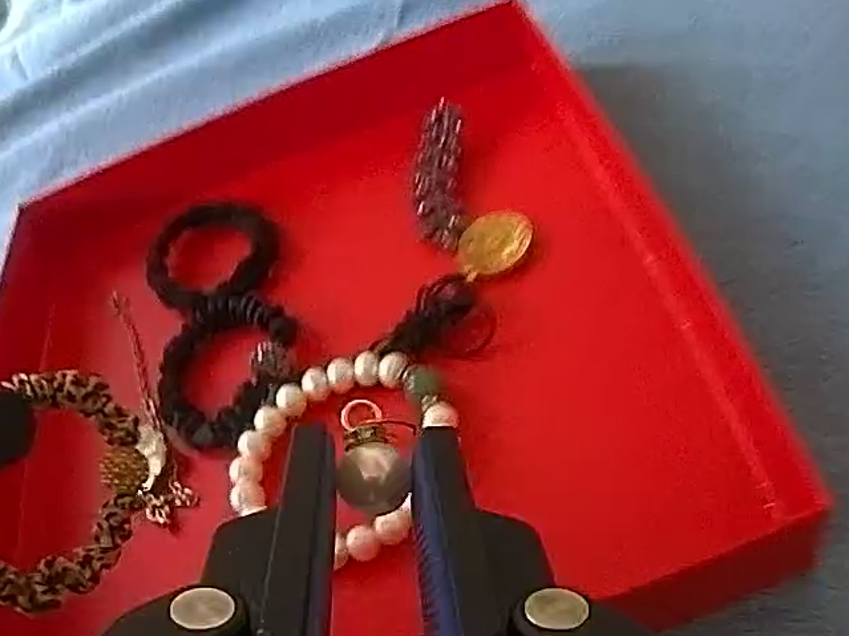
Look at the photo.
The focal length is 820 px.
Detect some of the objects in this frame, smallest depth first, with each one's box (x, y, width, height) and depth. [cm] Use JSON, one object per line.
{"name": "pearl bracelet", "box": [229, 349, 231, 218], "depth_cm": 24.4}
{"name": "black cord", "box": [373, 274, 121, 84], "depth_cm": 24.6}
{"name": "black bracelet", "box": [157, 291, 142, 160], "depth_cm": 28.3}
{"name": "black bracelet", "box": [145, 202, 135, 114], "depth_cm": 30.7}

